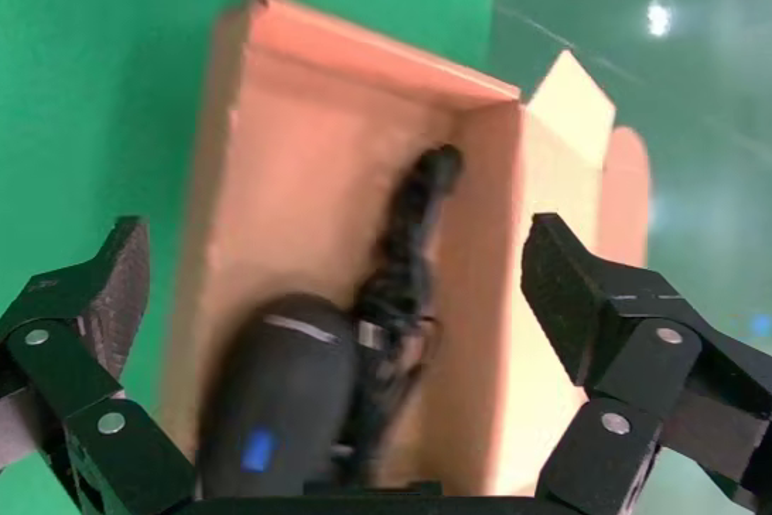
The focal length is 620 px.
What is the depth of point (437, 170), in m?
0.369
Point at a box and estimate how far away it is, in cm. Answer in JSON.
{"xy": [332, 101], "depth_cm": 34.9}
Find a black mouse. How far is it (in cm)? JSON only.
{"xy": [277, 402], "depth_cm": 28.5}
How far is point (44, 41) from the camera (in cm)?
27.1
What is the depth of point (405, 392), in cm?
35.5
